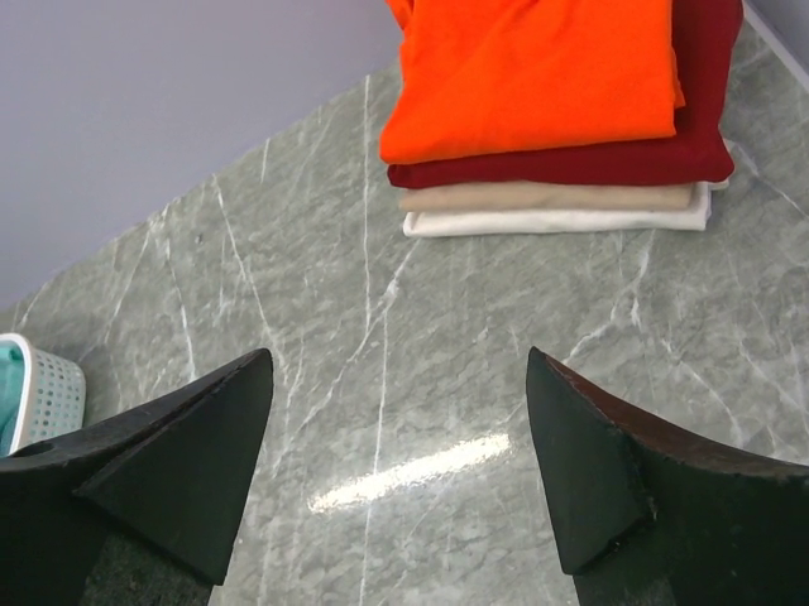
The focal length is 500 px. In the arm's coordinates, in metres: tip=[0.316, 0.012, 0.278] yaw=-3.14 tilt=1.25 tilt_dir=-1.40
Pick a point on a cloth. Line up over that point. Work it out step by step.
Cloth: at (503, 75)
Where the gripper would land: (568, 428)
Gap right in the image ≈ -0.001 m
Gap up in the image ≈ 0.237 m
Image right, in the arm's axes = (cos(yaw), sin(yaw)) = (cos(-3.14), sin(-3.14)) = (-1.000, -0.002)
Image up, in the arm's axes = (-sin(yaw), cos(yaw)) = (0.002, -1.000)
Move = gap right · image right + gap up · image up = -0.001 · (-1.000, -0.002) + 0.237 · (0.002, -1.000) = (0.001, -0.237) m
Target = tip + move = (0.316, 0.012) + (0.001, -0.237) = (0.317, -0.225) m
Distance to move = √(0.001² + (-0.237)²) = 0.237 m
Lined up already (within 0.02 m)? 0.237 ≥ 0.02, so no
